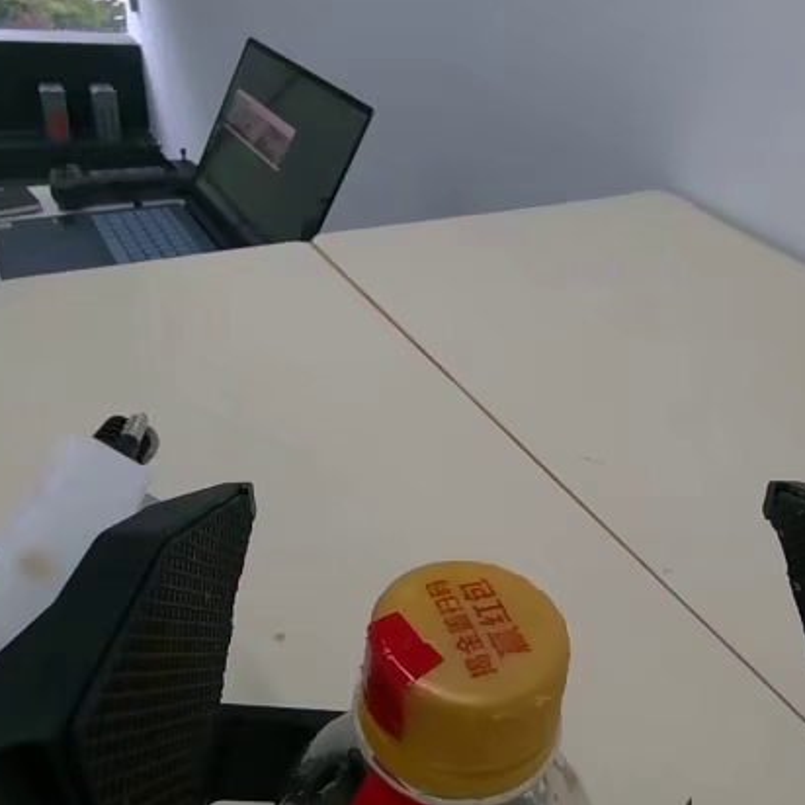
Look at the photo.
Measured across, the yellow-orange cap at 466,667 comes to 2.8 cm.
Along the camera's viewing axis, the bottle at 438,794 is 11.0 cm out.
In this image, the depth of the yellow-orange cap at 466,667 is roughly 10.5 cm.
